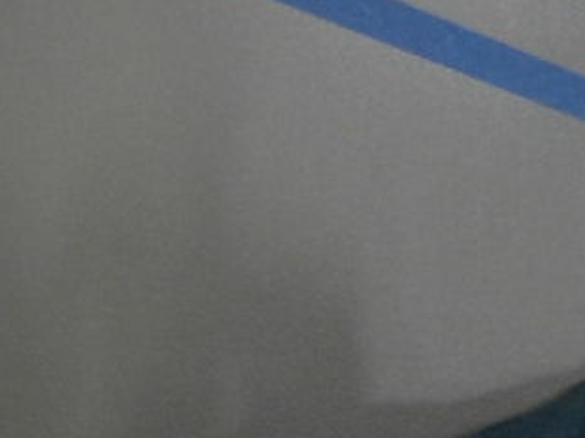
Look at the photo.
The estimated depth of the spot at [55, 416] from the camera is 149 mm.
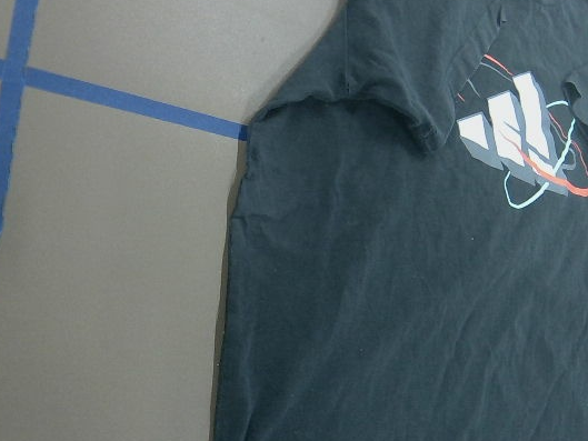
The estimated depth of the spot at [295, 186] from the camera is 327 mm.
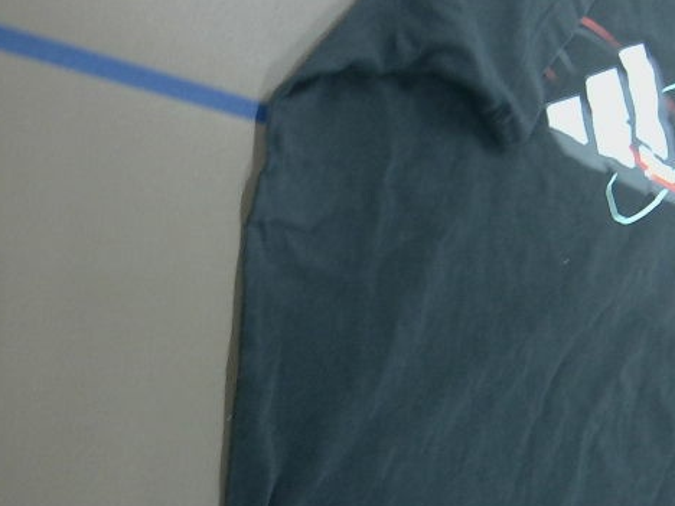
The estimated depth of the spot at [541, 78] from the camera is 421 mm.
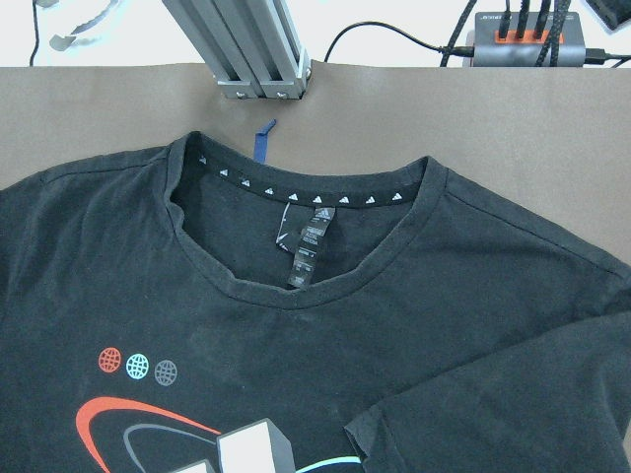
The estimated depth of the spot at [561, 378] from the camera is 271 mm.
